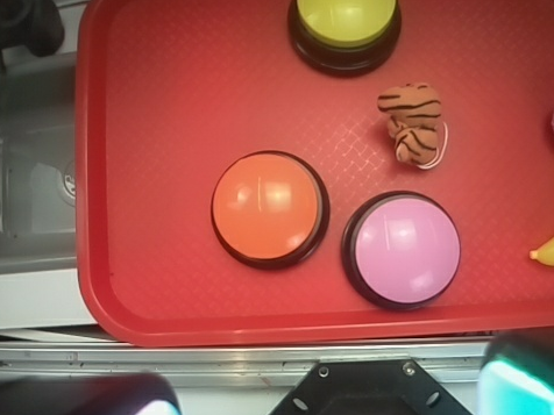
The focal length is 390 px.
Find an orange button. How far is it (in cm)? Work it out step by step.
Position in the image: (269, 206)
Endpoints: (270, 151), (270, 269)
Span in the image = 269 - 151 = 118 px
Actual span: about 8.2 cm
Distance = focal length * actual span / span in the image = 390 * 8.2 / 118 = 27.1 cm
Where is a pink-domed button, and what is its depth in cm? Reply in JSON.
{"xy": [403, 248], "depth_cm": 25.8}
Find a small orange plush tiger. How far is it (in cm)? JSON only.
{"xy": [412, 121], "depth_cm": 25.6}
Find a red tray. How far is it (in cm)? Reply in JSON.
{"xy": [153, 91], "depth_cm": 29.3}
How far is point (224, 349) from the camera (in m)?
0.285
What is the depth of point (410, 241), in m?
0.258
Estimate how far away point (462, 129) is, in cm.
29.1
